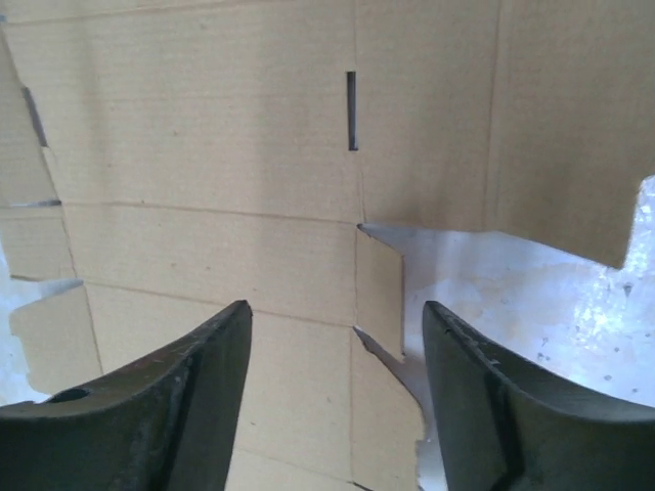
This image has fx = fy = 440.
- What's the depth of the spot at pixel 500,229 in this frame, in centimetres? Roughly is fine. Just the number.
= 17
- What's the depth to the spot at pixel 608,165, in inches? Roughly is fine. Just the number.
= 5
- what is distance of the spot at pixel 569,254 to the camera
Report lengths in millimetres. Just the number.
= 159
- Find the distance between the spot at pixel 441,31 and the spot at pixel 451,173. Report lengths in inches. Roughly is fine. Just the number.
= 2
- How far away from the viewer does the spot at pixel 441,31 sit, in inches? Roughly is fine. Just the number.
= 6
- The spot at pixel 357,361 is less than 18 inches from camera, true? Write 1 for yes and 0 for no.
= 1
